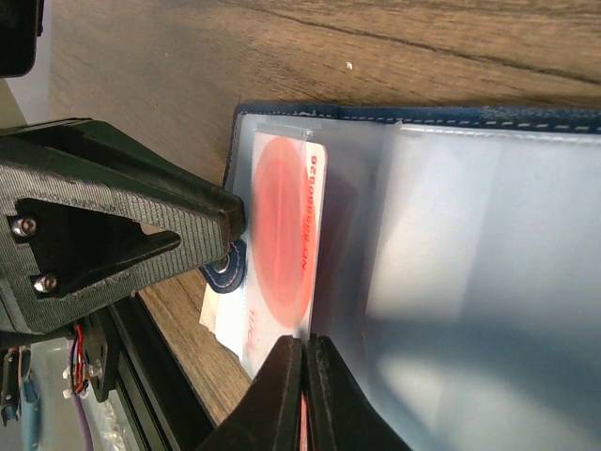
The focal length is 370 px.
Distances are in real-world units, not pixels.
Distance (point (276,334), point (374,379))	3.1 cm
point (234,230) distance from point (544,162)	9.5 cm
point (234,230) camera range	13.3 cm
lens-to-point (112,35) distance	26.9 cm
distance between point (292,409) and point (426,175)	6.2 cm
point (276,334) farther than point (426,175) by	2.0 cm
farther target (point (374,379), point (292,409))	point (374,379)
